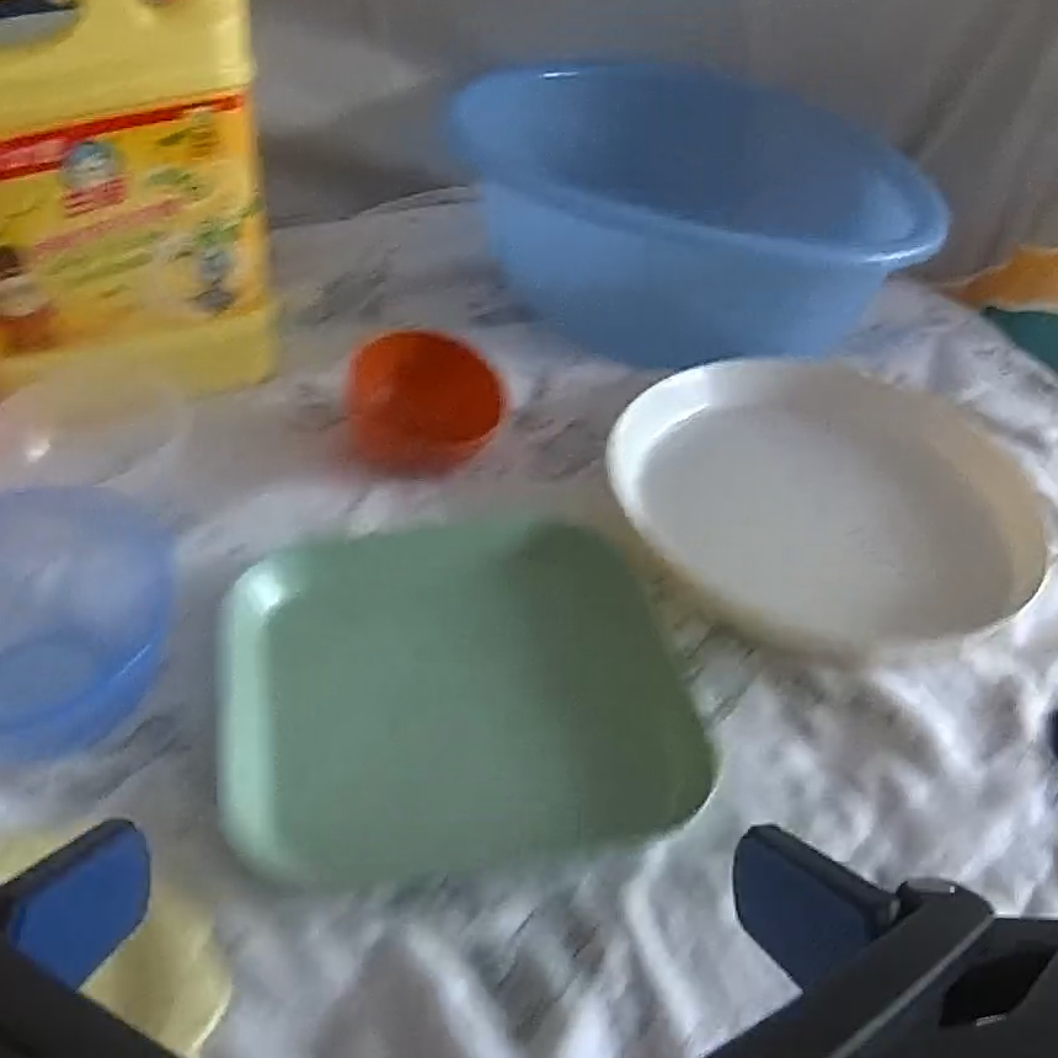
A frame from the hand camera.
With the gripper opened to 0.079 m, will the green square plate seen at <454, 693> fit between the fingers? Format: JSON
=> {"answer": false}
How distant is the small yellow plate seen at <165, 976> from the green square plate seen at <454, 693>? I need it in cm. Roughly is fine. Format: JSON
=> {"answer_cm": 12}
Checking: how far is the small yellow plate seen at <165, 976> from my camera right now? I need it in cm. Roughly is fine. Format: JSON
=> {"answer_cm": 21}
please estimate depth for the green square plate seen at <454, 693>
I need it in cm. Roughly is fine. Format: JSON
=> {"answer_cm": 29}
